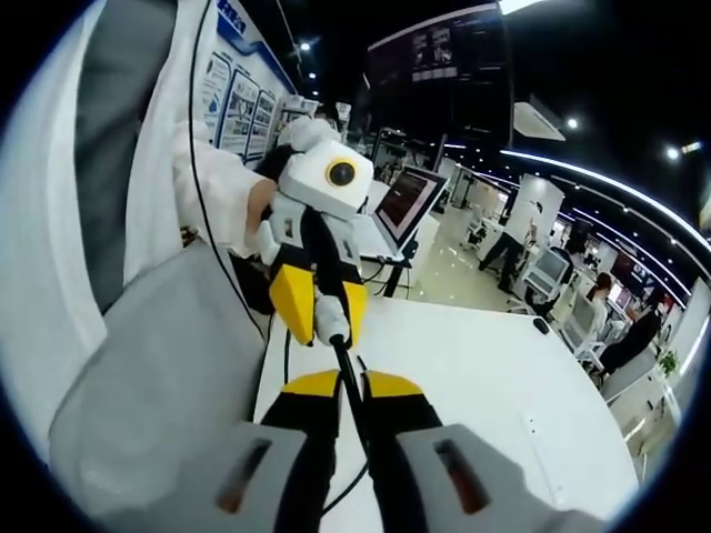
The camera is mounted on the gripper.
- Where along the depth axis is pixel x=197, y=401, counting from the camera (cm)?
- Roughly 21.0 cm.
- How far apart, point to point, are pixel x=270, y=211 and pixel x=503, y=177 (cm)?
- Estimated: 625.5 cm.
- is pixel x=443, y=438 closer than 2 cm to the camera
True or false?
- false
